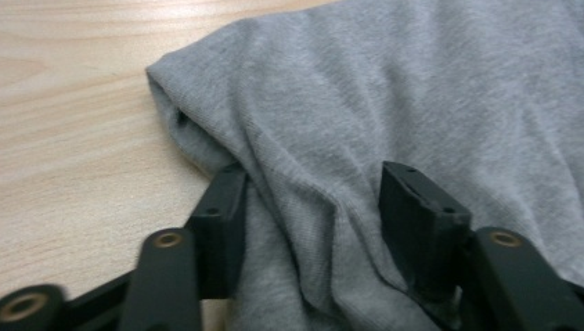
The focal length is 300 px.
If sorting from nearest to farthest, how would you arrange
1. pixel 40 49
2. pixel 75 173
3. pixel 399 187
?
pixel 399 187, pixel 75 173, pixel 40 49

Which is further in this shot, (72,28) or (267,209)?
(72,28)

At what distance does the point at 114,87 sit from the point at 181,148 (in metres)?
0.049

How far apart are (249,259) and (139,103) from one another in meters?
0.084

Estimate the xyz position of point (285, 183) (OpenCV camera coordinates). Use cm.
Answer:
(-0.2, 0.5, 8.2)

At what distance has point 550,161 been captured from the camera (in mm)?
98

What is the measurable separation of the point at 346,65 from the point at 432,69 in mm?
29

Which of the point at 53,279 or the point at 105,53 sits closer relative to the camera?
the point at 53,279

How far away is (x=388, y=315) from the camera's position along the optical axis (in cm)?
7.2

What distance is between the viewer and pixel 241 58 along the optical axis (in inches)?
3.76

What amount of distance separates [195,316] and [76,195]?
84mm

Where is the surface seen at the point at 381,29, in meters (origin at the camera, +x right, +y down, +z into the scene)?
(0.032, -0.048, 0.106)

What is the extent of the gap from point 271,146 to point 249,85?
21 millimetres

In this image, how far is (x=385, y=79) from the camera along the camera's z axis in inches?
3.94

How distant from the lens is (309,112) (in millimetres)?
92

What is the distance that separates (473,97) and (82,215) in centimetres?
13.4

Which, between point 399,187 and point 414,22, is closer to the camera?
point 399,187

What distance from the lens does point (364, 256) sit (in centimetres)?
8.1

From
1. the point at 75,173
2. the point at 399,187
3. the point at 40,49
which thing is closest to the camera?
the point at 399,187

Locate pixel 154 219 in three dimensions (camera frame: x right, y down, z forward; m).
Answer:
(-0.048, 0.019, 0.104)

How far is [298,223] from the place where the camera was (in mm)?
80

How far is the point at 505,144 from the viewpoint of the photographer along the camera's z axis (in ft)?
0.307

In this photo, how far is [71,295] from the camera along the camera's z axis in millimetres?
91
